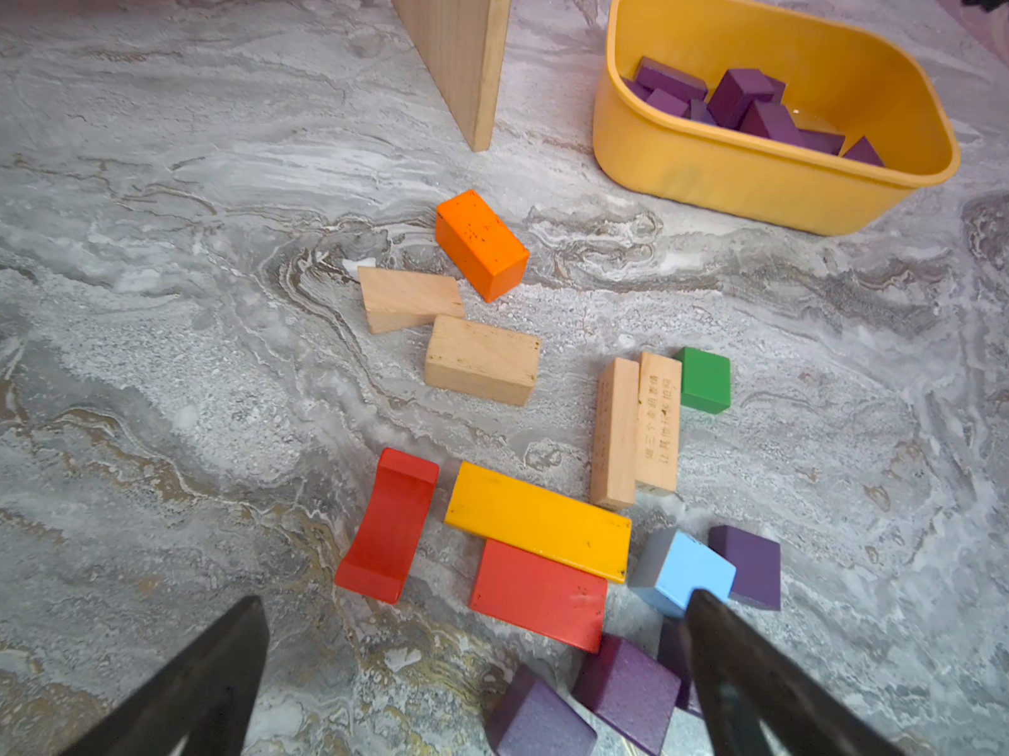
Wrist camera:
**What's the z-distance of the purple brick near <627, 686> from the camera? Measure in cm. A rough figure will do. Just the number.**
17

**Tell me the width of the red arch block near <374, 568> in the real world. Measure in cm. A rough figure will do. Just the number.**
3

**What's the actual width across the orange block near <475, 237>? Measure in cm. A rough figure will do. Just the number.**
4

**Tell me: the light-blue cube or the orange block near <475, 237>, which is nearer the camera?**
light-blue cube

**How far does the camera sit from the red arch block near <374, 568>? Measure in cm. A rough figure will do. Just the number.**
18

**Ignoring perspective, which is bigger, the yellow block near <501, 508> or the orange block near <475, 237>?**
yellow block

